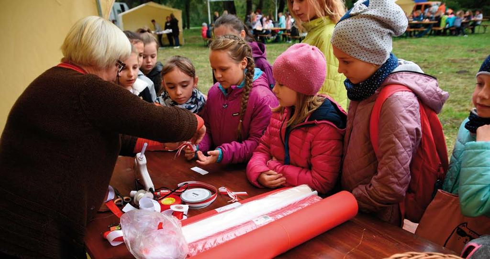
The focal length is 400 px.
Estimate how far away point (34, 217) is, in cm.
112.4
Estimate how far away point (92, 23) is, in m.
1.201
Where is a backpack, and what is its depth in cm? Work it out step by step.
Pixel: (422, 158)
Edges: (400, 84), (421, 217)
Apparent span = √((421 - 400)² + (217 - 84)²) = 135 px
Physical span ≈ 41.8 cm
Depth = focal length × physical span / apparent span = 400 × 41.8 / 135 = 123.9 cm
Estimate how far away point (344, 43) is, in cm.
125.4
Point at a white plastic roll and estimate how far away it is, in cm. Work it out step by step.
Pixel: (245, 213)
Edges: (184, 235), (310, 188)
Apparent span = √((310 - 184)² + (235 - 188)²) = 134 px
Physical span ≈ 39.6 cm
Depth = focal length × physical span / apparent span = 400 × 39.6 / 134 = 118.2 cm
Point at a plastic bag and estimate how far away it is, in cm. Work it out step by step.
Pixel: (153, 235)
Edges: (121, 222), (188, 249)
Apparent span = √((188 - 121)² + (249 - 222)²) = 72 px
Physical span ≈ 18.7 cm
Depth = focal length × physical span / apparent span = 400 × 18.7 / 72 = 103.9 cm
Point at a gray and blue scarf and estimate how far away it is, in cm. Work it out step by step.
Pixel: (371, 81)
Edges: (349, 98), (397, 60)
Apparent span = √((397 - 349)² + (98 - 60)²) = 61 px
Physical span ≈ 19.3 cm
Depth = focal length × physical span / apparent span = 400 × 19.3 / 61 = 126.6 cm
